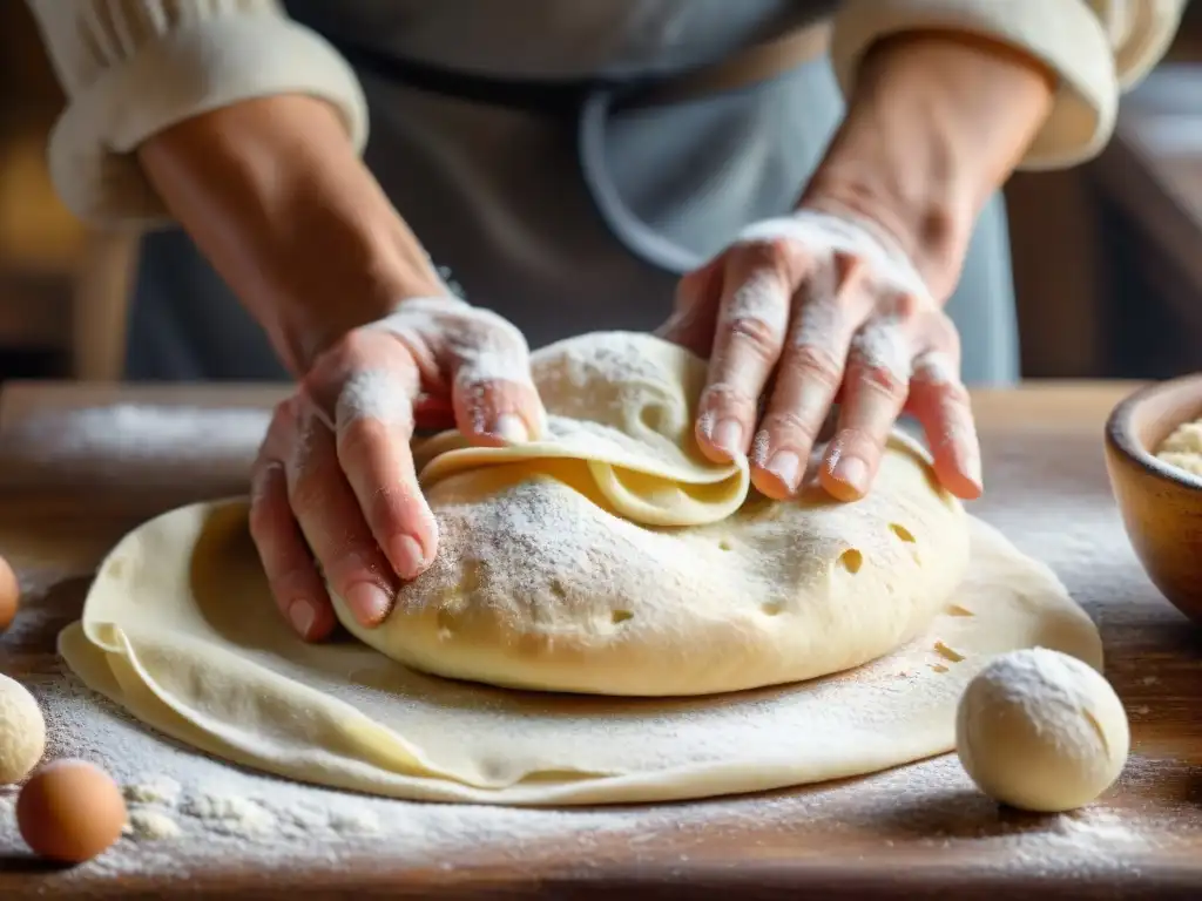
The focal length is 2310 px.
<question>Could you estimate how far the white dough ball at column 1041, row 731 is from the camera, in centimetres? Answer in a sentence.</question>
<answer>The white dough ball at column 1041, row 731 appears at a camera distance of 86 centimetres.</answer>
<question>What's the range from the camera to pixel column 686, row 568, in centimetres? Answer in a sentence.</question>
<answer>In camera coordinates, pixel column 686, row 568 has a depth of 96 centimetres.</answer>
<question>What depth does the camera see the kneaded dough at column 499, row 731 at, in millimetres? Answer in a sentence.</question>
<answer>The kneaded dough at column 499, row 731 is at a depth of 921 millimetres.</answer>
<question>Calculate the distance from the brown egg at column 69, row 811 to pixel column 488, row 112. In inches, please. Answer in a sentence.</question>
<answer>The straight-line distance between the brown egg at column 69, row 811 and pixel column 488, row 112 is 25 inches.</answer>
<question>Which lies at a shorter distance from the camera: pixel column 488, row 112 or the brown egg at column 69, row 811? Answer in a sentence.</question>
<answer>The nearer to the camera, of pixel column 488, row 112 and the brown egg at column 69, row 811, is the brown egg at column 69, row 811.</answer>
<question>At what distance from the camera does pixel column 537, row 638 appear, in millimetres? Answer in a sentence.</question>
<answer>From the lens, pixel column 537, row 638 is about 931 millimetres away.</answer>
